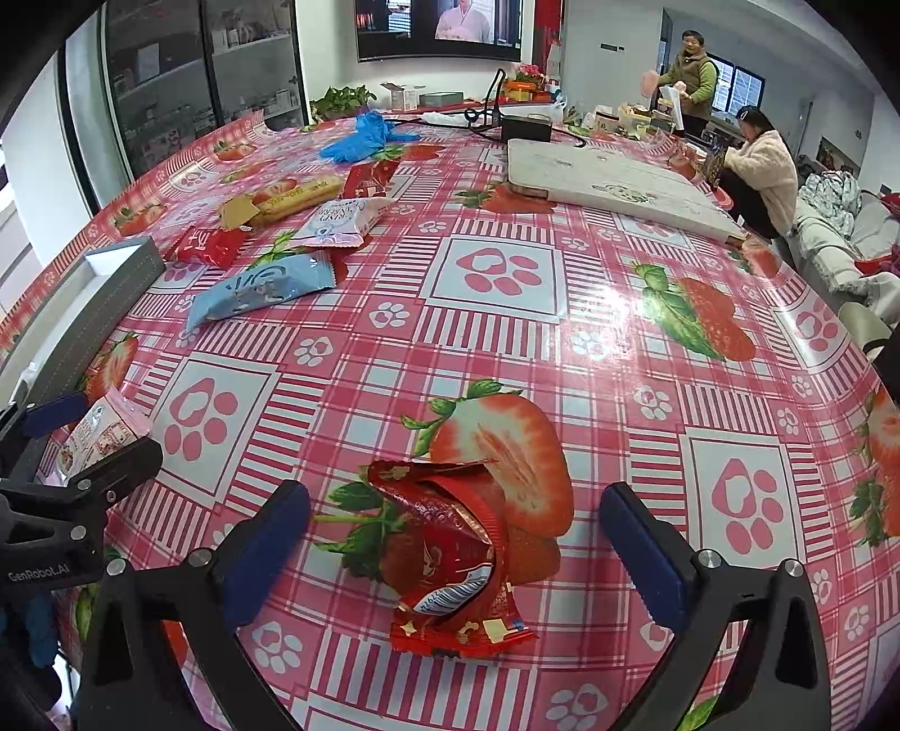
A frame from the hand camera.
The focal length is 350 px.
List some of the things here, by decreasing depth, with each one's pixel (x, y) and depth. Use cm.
green potted plant: [346, 102], 144.9 cm
black power adapter: [512, 127], 35.7 cm
blue disposable glove: [373, 132], 35.5 cm
white folded board: [587, 176], 27.4 cm
red snack packet: [370, 179], 23.0 cm
red snack packet: [220, 248], 19.7 cm
pink white snack packet: [338, 222], 19.2 cm
blue snack packet: [289, 278], 17.1 cm
red snack packet: [462, 603], 7.0 cm

